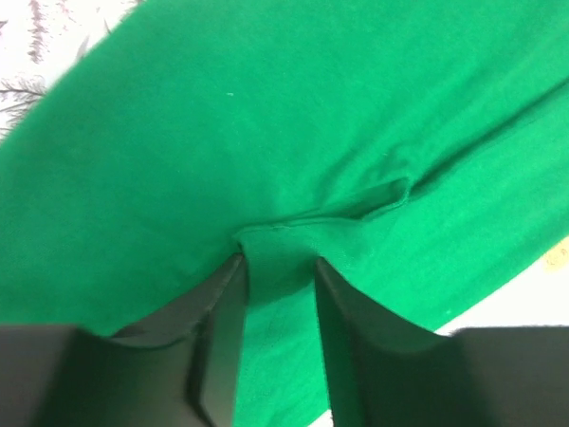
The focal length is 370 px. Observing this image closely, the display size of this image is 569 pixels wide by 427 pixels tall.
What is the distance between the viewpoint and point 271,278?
160 mm

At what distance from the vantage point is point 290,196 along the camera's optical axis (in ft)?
0.500

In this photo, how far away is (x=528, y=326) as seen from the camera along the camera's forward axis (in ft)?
0.114

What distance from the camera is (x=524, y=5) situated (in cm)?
15.3

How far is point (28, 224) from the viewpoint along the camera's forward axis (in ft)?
0.406

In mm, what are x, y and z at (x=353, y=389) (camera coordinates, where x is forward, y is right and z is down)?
(71, 13, 34)

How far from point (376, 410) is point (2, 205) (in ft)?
0.415

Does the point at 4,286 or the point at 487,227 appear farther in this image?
the point at 487,227

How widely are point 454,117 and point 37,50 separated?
0.161 m

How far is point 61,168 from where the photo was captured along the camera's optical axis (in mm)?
120

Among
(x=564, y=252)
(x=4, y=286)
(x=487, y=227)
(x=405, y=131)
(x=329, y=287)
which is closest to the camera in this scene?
(x=329, y=287)

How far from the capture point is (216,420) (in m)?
0.092

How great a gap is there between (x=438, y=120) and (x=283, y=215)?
0.268 feet

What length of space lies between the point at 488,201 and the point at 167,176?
16.7 centimetres

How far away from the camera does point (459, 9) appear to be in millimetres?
144

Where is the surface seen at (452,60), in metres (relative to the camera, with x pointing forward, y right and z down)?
(0.153, 0.069, -0.063)

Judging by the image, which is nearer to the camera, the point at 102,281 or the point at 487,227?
the point at 102,281

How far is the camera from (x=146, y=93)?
12.1 centimetres

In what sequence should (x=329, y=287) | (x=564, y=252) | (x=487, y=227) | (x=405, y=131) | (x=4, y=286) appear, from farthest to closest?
(x=564, y=252) → (x=487, y=227) → (x=405, y=131) → (x=4, y=286) → (x=329, y=287)

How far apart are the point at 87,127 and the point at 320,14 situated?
0.086m

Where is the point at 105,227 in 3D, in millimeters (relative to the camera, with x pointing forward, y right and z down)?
(134, -65, 5)

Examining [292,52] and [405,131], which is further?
[405,131]

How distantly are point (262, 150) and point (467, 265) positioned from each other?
151 millimetres
